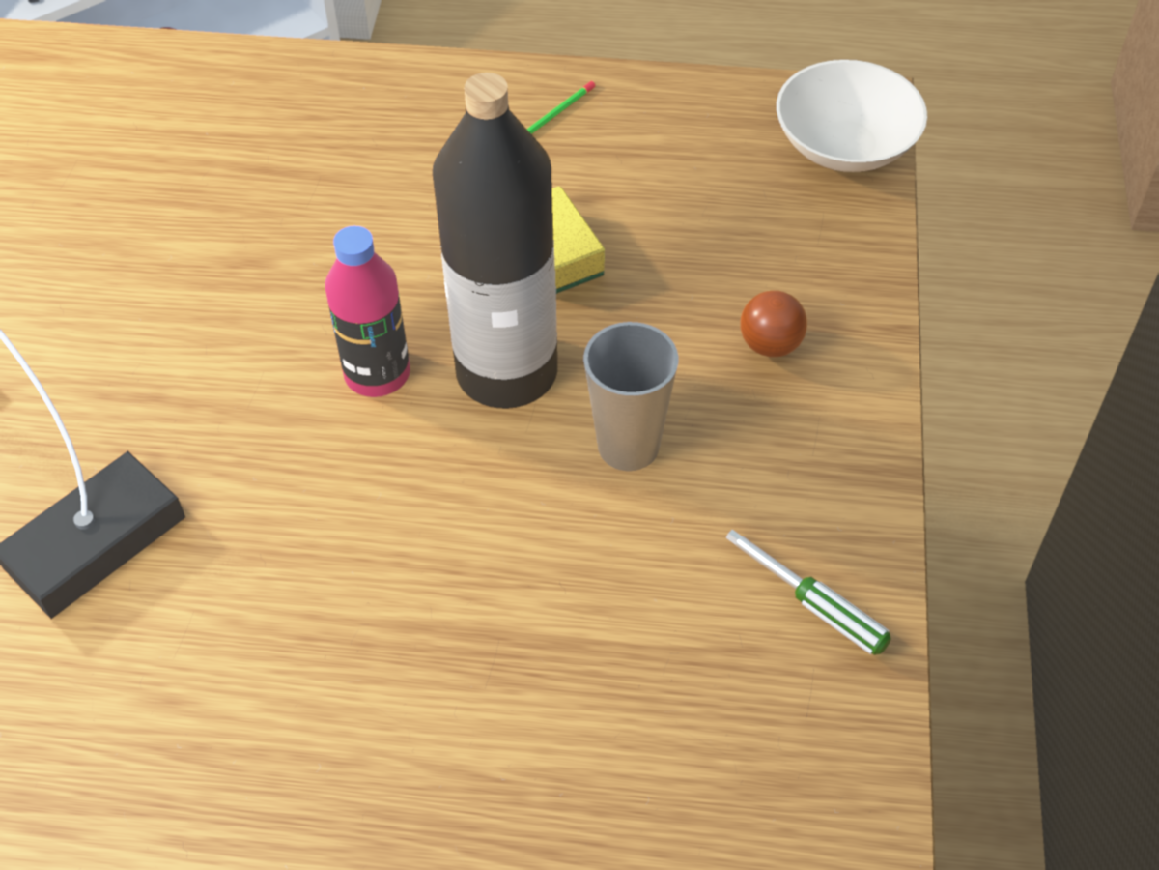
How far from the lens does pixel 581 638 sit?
117.2cm

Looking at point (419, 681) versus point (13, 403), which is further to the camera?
point (13, 403)

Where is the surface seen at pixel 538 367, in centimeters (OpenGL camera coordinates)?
(-3.4, 5.5, -127.4)

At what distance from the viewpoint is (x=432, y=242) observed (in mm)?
1415

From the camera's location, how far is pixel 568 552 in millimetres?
1217

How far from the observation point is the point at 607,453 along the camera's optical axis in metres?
1.25

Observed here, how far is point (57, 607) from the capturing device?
118.0 cm

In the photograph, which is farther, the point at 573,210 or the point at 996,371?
the point at 996,371

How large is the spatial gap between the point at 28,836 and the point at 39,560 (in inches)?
8.27

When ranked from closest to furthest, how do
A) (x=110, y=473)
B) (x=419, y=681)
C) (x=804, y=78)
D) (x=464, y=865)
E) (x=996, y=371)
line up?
(x=464, y=865), (x=419, y=681), (x=110, y=473), (x=804, y=78), (x=996, y=371)

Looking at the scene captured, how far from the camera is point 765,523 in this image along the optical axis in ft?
4.04

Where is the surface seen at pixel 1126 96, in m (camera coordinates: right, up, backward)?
(0.986, 0.610, -2.794)

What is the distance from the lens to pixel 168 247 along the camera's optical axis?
4.637 feet

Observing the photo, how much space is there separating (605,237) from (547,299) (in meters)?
0.21

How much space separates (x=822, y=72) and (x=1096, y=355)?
1.22 metres

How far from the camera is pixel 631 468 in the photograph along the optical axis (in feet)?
4.13

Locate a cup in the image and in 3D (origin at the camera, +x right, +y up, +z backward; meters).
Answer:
(630,370), at (0.041, 0.051, -1.242)

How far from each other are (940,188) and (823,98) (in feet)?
4.36

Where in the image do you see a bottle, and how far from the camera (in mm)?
(366, 316), 1227 mm
